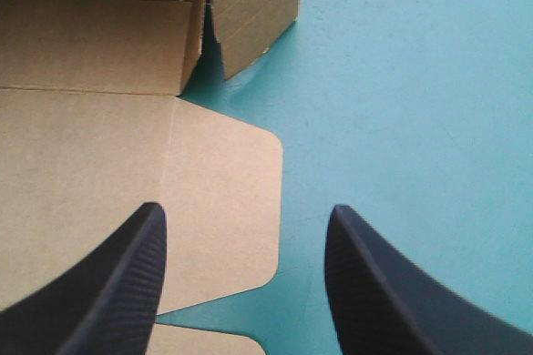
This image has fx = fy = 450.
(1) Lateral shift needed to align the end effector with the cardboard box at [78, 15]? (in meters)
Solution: left by 0.156 meters
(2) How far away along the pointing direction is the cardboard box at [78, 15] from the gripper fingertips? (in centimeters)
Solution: 33.4 centimeters
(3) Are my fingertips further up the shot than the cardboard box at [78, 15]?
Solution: no
